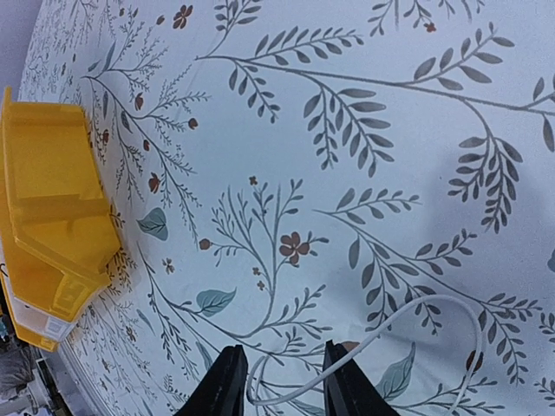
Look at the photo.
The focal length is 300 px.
Input: Work out how far left or right the yellow plastic bin at (61,242) is from the claw. Report lengths in centimeters. Format: JSON Use signs: + is left.
Output: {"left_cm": 13.9}
Input: how far forward must the claw go to be level with the yellow plastic bin at (61,242)
Report lengths in centimeters. Format: JSON
Output: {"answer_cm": 6.6}
